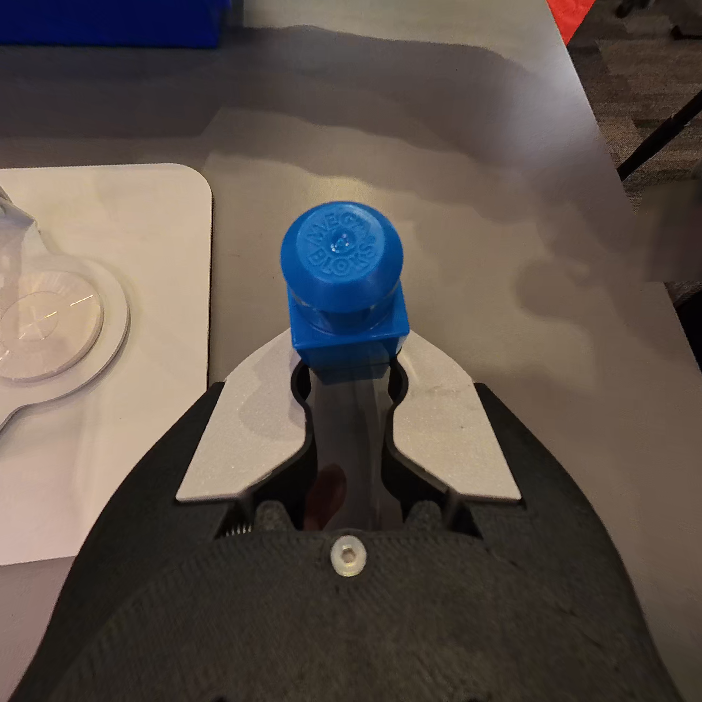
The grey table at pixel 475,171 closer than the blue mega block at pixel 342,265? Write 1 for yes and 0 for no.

0

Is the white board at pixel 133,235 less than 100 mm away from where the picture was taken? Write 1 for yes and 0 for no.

0

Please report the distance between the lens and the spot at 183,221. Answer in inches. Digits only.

7.4

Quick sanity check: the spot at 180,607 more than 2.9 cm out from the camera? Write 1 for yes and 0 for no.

1

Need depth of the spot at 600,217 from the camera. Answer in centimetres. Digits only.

20.9

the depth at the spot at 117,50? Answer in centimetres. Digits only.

23.0

